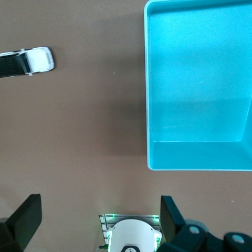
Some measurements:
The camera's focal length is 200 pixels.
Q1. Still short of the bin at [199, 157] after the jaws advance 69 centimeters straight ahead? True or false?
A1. false

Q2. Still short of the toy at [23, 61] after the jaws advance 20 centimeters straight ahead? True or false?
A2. true

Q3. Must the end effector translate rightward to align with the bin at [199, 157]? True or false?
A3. true

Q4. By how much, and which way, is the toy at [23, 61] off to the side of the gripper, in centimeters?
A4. left 18.7

